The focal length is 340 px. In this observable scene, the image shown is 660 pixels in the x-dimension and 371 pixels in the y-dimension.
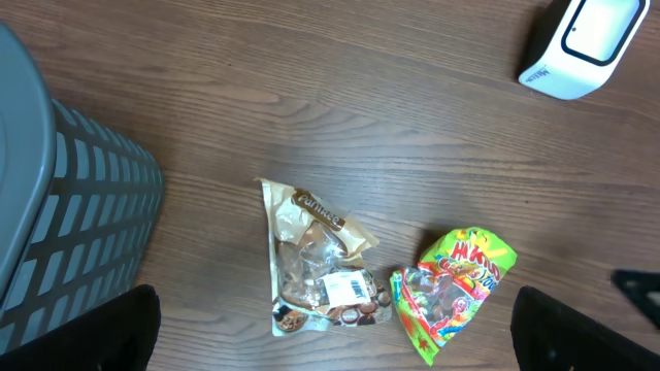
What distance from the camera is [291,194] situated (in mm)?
418

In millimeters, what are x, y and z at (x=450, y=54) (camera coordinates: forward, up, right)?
(449, 179, 159)

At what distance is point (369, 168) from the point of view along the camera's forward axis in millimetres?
436

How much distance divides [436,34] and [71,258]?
1.520 feet

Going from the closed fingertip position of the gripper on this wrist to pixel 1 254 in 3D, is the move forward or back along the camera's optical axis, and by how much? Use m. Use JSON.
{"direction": "forward", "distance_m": 0.055}

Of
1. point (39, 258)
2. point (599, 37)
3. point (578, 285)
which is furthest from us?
point (578, 285)

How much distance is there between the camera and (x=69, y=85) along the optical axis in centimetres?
40.3

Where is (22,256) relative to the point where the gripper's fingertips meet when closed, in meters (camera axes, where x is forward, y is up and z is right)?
(0.065, 0.000, -0.149)

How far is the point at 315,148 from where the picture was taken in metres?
0.430

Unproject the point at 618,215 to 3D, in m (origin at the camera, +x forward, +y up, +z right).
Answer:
(0.470, -0.042, 0.406)

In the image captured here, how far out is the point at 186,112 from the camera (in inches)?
16.35

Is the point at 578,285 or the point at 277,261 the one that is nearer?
the point at 277,261

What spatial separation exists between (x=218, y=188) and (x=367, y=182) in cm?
18.9

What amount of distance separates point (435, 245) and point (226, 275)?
262 mm

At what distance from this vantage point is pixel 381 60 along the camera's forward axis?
0.440 meters

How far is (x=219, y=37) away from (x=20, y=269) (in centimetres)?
33.8

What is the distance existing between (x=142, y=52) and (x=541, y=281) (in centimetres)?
60.4

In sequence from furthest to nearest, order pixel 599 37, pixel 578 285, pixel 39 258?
pixel 578 285 > pixel 599 37 > pixel 39 258

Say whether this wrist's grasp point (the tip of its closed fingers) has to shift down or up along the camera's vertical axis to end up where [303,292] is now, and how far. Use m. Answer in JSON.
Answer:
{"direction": "down", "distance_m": 0.091}

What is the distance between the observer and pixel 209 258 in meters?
0.416

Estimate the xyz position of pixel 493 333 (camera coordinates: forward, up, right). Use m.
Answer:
(0.449, -0.199, 0.218)

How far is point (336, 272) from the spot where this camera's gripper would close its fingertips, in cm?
30.5

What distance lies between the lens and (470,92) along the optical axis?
0.451 m

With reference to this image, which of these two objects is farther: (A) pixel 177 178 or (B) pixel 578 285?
(B) pixel 578 285

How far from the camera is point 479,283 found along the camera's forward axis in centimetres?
39.9

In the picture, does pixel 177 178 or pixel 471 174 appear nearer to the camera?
pixel 177 178

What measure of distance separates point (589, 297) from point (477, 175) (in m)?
0.236
